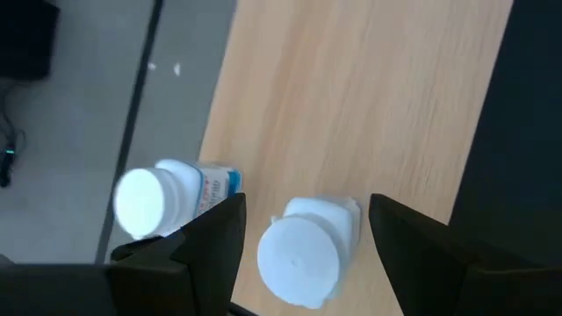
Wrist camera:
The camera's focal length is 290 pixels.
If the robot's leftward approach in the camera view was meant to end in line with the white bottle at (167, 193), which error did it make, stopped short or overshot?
stopped short
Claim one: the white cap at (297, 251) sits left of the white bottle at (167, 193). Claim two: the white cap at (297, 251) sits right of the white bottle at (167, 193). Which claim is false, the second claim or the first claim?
the first claim
